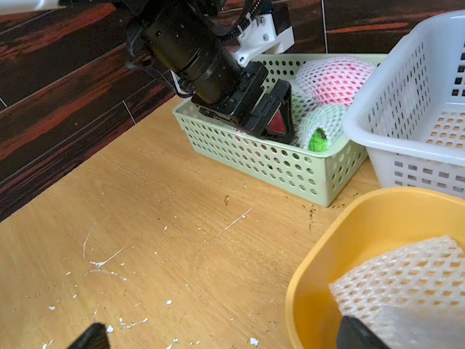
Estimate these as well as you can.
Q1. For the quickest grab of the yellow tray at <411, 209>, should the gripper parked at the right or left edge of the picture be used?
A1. right

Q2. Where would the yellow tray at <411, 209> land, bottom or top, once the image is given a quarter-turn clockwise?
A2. bottom

